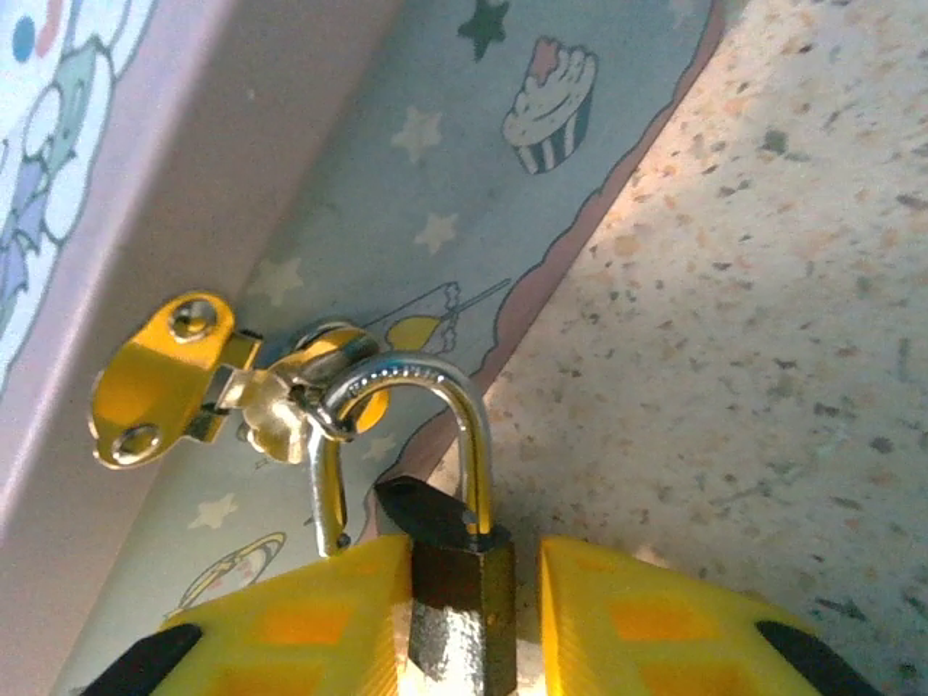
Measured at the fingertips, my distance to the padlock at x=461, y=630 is 0.4 inches.
